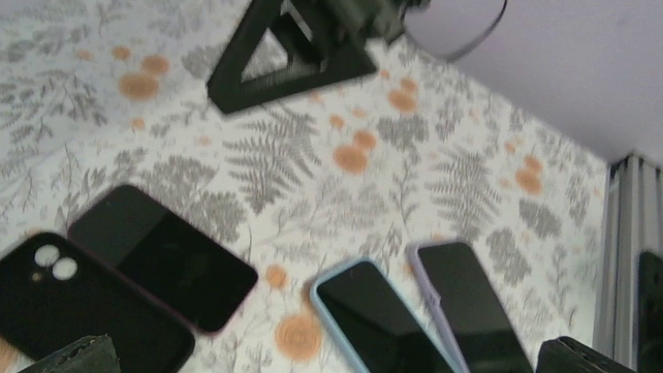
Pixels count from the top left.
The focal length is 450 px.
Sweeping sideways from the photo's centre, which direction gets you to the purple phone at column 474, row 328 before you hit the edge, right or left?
right
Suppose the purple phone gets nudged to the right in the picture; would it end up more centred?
no
